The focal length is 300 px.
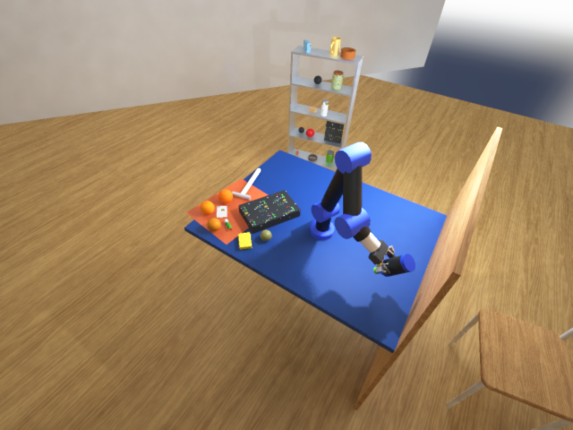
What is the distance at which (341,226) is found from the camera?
3.864ft

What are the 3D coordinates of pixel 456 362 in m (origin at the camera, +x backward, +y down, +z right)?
(-1.940, 0.938, 1.080)

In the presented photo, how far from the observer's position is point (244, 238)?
4.934 ft

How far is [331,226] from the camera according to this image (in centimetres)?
156.9

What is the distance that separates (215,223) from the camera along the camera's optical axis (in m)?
1.52

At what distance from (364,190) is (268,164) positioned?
63.8 centimetres

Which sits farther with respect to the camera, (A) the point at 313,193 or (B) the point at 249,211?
(A) the point at 313,193

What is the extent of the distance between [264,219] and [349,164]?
0.60 m

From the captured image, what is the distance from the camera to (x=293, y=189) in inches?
71.64

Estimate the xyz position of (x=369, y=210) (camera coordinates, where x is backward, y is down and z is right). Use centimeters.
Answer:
(-171.4, -2.8, 46.6)

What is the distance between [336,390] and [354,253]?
2.975 ft

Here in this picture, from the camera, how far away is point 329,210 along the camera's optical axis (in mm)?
1416

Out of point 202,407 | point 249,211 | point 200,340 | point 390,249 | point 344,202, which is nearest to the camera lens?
point 344,202

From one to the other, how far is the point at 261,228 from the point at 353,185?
59.4cm

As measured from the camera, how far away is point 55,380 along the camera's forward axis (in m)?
1.80

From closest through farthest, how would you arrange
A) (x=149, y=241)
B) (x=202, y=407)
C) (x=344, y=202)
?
(x=344, y=202) → (x=202, y=407) → (x=149, y=241)

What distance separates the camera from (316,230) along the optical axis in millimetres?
1544

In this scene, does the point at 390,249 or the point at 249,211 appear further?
the point at 249,211

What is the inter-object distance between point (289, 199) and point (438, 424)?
1.50 meters

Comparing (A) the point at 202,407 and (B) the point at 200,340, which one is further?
(B) the point at 200,340

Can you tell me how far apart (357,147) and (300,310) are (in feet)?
4.55

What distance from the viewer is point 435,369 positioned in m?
1.91

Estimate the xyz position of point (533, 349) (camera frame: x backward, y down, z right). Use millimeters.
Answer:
(-1549, 685, 1254)
